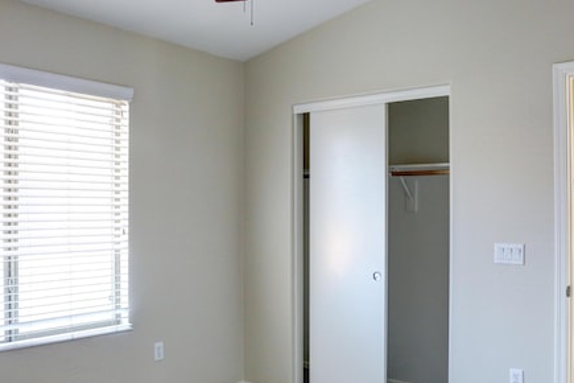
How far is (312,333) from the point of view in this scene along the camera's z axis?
160 inches

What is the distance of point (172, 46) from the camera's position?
396cm

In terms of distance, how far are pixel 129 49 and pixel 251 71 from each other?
3.25 feet

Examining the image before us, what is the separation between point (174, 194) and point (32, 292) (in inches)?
42.8

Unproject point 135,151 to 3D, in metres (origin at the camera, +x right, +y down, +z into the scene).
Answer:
(-0.97, -0.26, 3.72)

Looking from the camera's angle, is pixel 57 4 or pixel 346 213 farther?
pixel 346 213

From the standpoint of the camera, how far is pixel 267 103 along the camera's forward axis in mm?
4293

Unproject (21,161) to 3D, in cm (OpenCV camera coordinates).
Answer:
(-144, -16, 321)

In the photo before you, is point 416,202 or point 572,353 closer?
point 572,353

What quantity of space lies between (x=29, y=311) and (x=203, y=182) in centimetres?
141

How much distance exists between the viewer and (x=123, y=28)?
367 cm

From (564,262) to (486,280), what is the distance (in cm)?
44

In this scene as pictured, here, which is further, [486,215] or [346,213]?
[346,213]

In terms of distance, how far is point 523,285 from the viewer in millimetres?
3038

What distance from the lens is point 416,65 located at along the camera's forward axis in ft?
11.4

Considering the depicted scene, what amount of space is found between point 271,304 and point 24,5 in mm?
2480

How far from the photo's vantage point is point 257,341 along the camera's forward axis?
432 cm

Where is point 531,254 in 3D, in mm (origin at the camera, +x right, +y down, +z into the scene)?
(1322, 340, 3010)

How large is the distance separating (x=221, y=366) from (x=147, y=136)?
1.76 metres

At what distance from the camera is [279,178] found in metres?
4.20

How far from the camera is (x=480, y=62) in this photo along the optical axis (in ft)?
10.6
